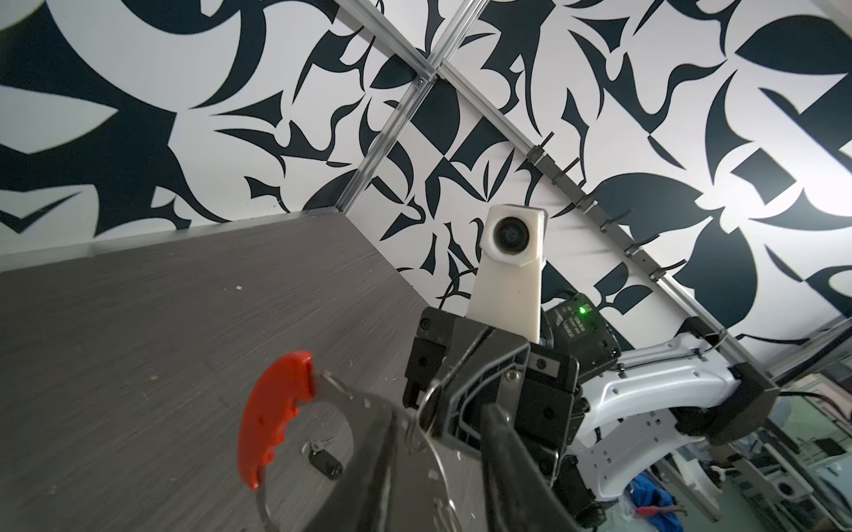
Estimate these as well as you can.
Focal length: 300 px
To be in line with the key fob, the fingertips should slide 13.4 centimetres to the left.
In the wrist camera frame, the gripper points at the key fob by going down.
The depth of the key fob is 38.1 centimetres.
